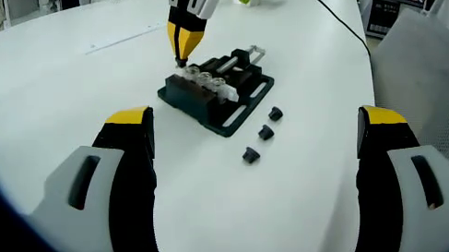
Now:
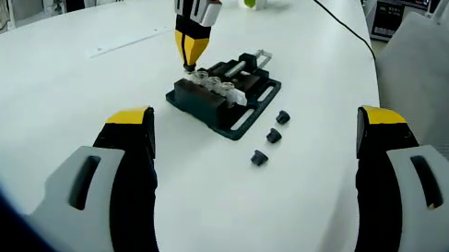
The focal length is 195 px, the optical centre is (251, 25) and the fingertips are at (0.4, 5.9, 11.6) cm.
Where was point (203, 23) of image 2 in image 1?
[200, 15]
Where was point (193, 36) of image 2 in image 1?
[189, 28]
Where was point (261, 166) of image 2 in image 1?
[253, 164]
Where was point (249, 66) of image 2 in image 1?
[241, 61]
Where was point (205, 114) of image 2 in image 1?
[196, 111]
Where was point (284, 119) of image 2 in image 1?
[277, 115]
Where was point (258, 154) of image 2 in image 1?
[250, 151]
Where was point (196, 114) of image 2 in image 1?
[188, 111]
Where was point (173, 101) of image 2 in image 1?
[165, 97]
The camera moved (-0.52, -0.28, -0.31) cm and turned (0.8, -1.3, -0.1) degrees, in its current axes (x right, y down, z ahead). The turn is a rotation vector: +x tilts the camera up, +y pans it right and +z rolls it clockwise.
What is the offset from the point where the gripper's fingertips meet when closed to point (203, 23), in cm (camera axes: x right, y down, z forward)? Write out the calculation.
In image 1: (200, 15)
Lens distortion: small
Corrected for the turn = (200, 15) rotated by (-0.8, 1.3, 0.1) degrees = (205, 18)
Shift in y = 18 - 23 = -5 px, too small to triangulate
Depth ~ 23.6 cm
Right of the camera ~ -6.0 cm
Down from the camera ~ -0.2 cm
Offset = (right, down, depth) - fingertips = (-6.0, -0.2, 23.6) - (0.4, 5.9, 11.6) = (-6.4, -6.1, 12.0) cm
If I closed now, would that point be between the fingertips? no
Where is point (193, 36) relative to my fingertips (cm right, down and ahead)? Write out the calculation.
In image 1: (189, 28)
Lens distortion: small
Corrected for the turn = (189, 28) rotated by (-0.8, 1.3, 0.1) degrees = (194, 31)
Shift in y = 31 - 36 = -5 px, too small to triangulate
Depth ~ 24.6 cm
Right of the camera ~ -7.6 cm
Down from the camera ~ 1.4 cm
Offset = (right, down, depth) - fingertips = (-7.6, 1.4, 24.6) - (0.4, 5.9, 11.6) = (-8.0, -4.5, 13.0) cm
If I closed now, would that point be between the fingertips? no
